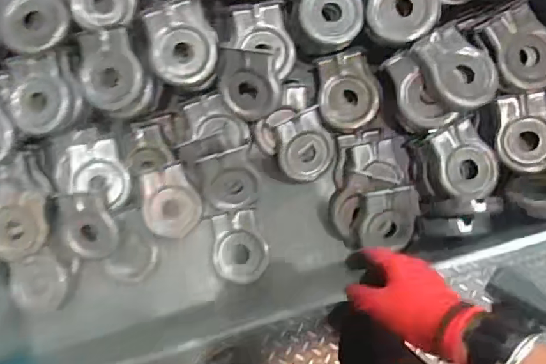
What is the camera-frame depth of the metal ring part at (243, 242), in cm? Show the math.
Edge pixels: (241, 210), (241, 284)
Real span across the line of sight ≈ 12.2 cm
Span in pixels = 284 - 210 = 74 px
Focal length ≈ 490 px
Depth = focal length · real span / span in pixels = 490 · 12.2 / 74 = 80.8 cm
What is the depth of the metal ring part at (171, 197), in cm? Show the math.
Edge pixels: (172, 165), (171, 239)
Real span across the line of sight ≈ 12.1 cm
Span in pixels = √((172 - 171)² + (239 - 165)²) = 74 px
Depth = focal length · real span / span in pixels = 490 · 12.1 / 74 = 80.1 cm
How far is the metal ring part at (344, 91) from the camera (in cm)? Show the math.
Edge pixels: (349, 49), (349, 133)
Real span across the line of sight ≈ 13.6 cm
Span in pixels = 133 - 49 = 84 px
Depth = focal length · real span / span in pixels = 490 · 13.6 / 84 = 79.3 cm
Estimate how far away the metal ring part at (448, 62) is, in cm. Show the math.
Edge pixels: (438, 27), (475, 109)
Real span across the line of sight ≈ 13.0 cm
Span in pixels = √((475 - 438)² + (109 - 27)²) = 90 px
Depth = focal length · real span / span in pixels = 490 · 13.0 / 90 = 70.8 cm
